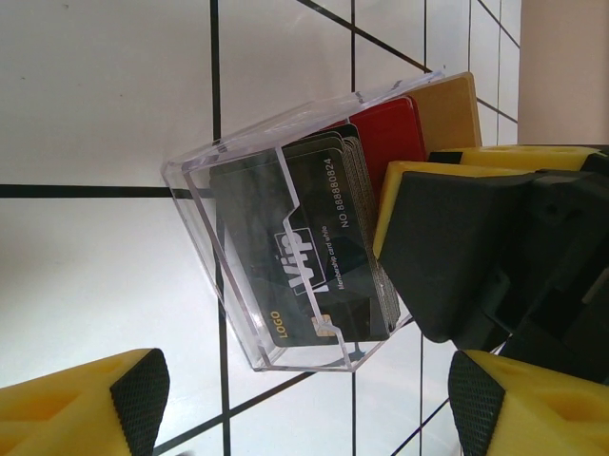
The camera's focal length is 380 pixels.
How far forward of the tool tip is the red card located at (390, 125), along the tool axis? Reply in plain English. Counting only the direction the gripper points, the red card located at (390, 125) is ahead of the jaw tips by 84 mm.
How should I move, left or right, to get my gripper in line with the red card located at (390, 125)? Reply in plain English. For alignment with the red card located at (390, 125), the direction of travel is right.
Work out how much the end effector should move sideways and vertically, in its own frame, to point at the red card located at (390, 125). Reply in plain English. The sideways and vertical offset from the gripper's axis to the red card located at (390, 125) is 33 mm to the right and 43 mm up.
